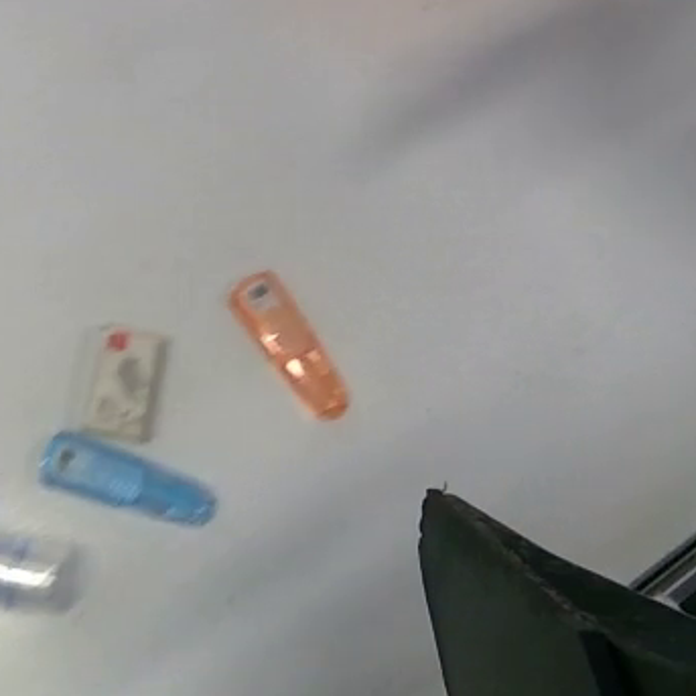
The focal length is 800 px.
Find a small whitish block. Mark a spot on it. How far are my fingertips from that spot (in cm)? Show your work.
Where the fingertips would meet: at (198, 504), depth ≈ 14.9 cm
Small whitish block: at (130, 356), depth ≈ 38.8 cm
Forward = object depth - fingertip depth = 38.8 - 14.9 = 23.9 cm
Right of the fingertips ≈ -4.3 cm
Down from the fingertips ≈ -4.5 cm
Straight-line distance = sqrt(forward^2 + right^2 + down^2) = sqrt(23.9^2 + (-4.3)^2 + (-4.5)^2) = 24.7 cm
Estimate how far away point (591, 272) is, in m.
0.461
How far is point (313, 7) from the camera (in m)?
0.468
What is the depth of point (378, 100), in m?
0.461
